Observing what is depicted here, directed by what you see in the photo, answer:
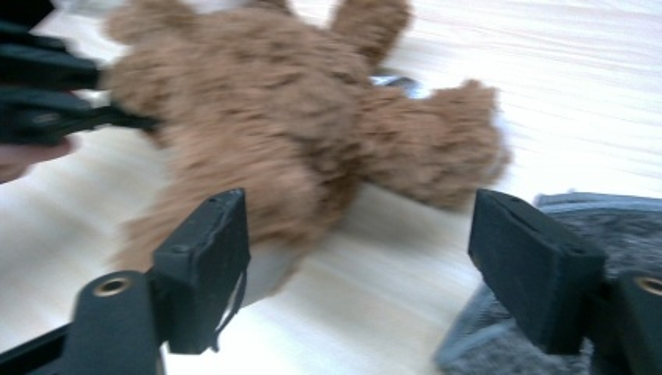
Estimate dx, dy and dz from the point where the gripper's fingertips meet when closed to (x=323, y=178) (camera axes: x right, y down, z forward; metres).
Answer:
(-0.013, -0.011, 0.085)

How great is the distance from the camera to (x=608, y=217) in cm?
18.9

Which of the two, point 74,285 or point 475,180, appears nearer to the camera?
point 475,180

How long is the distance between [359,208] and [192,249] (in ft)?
0.599

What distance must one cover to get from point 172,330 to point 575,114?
0.914 ft

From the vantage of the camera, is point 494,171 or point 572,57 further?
point 572,57

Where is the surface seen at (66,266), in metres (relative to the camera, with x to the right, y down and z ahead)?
(-0.218, 0.066, 0.278)

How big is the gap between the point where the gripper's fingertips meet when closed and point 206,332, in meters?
0.059

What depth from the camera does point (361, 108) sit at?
0.674 feet

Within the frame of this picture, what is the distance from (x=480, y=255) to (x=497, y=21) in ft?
0.925

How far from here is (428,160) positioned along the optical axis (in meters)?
0.202

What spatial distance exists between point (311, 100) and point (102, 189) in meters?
0.245

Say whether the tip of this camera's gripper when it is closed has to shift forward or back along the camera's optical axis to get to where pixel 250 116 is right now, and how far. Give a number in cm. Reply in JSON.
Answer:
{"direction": "forward", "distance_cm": 5.5}

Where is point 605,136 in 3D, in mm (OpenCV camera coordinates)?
(184, -34, 226)

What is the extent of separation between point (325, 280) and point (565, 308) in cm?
17.0

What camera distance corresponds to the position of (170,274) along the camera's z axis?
0.066 m

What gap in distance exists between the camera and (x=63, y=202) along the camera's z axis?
0.314 meters

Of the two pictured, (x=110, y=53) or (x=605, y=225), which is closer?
(x=605, y=225)

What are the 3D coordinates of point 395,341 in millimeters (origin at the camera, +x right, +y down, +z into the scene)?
(39, 91, 199)

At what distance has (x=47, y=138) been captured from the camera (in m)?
0.191

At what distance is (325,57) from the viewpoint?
0.187 metres

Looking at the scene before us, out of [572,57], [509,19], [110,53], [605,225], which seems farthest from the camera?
[110,53]

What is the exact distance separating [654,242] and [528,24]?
201mm

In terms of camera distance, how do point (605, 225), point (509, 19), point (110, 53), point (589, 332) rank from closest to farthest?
point (589, 332), point (605, 225), point (509, 19), point (110, 53)

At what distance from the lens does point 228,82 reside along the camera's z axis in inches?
6.83

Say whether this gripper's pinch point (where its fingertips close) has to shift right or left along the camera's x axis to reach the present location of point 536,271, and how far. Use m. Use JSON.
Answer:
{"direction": "right", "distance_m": 0.035}

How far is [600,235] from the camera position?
186 mm
